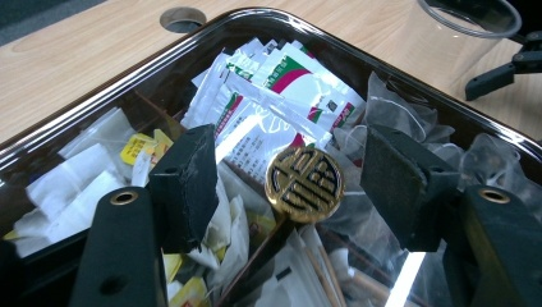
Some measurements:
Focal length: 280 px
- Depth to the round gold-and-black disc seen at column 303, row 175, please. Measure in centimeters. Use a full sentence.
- From where the picture was taken, the round gold-and-black disc seen at column 303, row 175 is about 11.5 centimetres away.
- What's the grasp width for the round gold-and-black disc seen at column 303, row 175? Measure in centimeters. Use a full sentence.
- A grasp on the round gold-and-black disc seen at column 303, row 175 requires a jaw opening of about 3.1 centimetres.
